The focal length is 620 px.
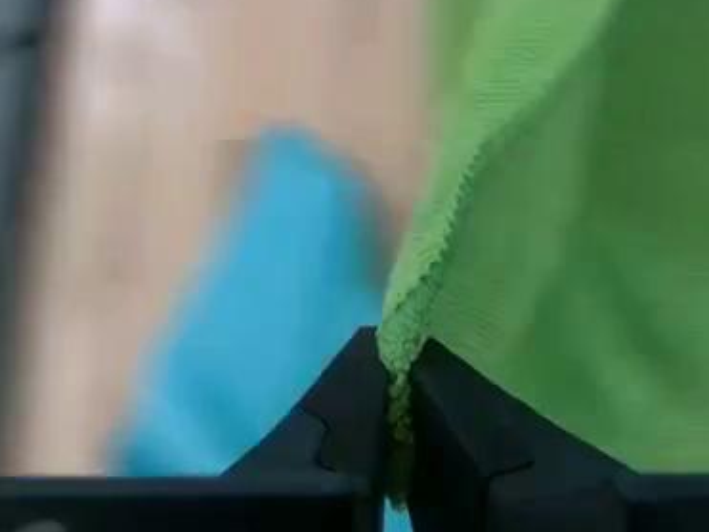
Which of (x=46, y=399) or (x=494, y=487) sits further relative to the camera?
(x=46, y=399)

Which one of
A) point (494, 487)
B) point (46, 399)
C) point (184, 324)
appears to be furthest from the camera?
point (46, 399)

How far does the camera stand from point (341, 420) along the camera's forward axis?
7.1 centimetres

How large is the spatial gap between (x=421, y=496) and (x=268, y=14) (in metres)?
0.337

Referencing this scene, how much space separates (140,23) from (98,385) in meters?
0.262

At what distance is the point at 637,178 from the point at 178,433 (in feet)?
0.889

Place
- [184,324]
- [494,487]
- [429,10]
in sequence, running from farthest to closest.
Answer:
[184,324], [429,10], [494,487]

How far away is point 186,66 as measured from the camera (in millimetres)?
404

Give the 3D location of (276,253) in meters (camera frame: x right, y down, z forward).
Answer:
(-0.042, -0.007, 0.326)

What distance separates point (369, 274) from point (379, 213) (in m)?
0.029

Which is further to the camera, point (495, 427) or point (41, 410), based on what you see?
point (41, 410)

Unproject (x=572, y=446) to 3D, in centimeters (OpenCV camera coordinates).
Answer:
(2.2, 1.9, 6.6)

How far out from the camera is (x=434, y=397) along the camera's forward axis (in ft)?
0.256

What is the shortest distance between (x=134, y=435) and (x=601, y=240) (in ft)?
0.980

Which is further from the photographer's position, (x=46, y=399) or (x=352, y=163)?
(x=46, y=399)

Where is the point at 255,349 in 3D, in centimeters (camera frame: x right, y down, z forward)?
(-5.2, 4.3, 32.4)

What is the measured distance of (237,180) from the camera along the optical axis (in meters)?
0.357

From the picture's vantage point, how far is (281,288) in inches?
12.60

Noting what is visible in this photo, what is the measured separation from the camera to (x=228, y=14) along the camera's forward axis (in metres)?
0.385

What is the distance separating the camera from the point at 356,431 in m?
0.068

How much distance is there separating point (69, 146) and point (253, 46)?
0.202 metres

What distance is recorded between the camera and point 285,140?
33.6cm

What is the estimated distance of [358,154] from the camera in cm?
30.7
